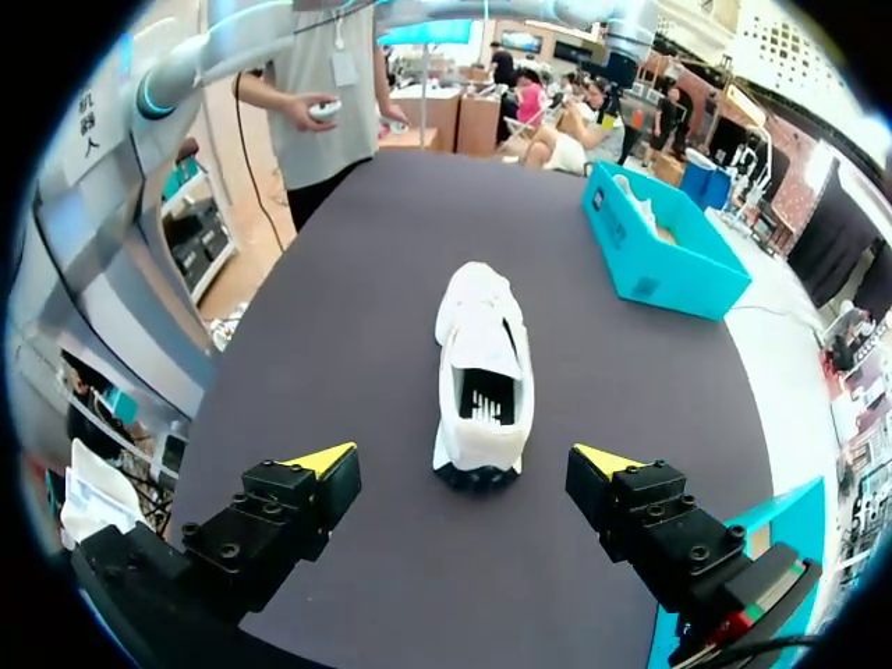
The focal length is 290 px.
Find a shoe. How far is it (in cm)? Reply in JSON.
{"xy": [488, 393], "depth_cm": 31.2}
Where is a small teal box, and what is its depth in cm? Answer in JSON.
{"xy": [698, 278], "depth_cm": 39.9}
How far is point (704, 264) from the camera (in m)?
0.372
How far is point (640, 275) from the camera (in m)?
0.424
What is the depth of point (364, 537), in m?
0.242
